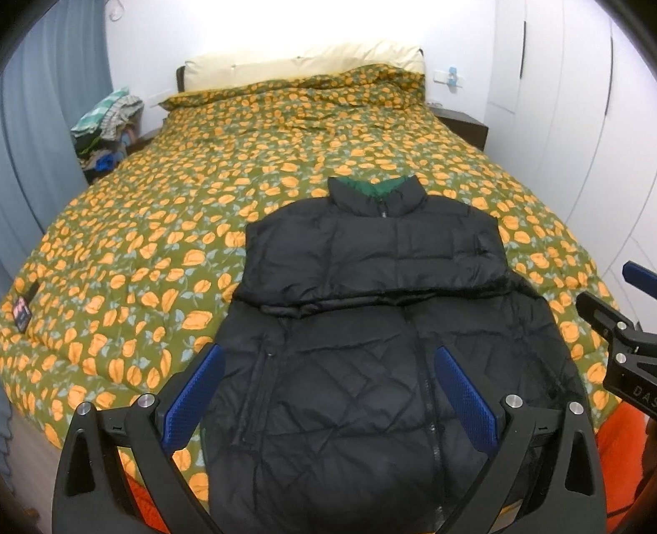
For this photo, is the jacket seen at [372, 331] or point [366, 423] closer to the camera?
point [366, 423]

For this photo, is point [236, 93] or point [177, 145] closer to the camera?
point [177, 145]

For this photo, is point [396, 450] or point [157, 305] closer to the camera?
point [396, 450]

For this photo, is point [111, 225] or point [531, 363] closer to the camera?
point [531, 363]

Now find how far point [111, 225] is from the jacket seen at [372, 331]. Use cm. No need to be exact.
approximately 75 cm

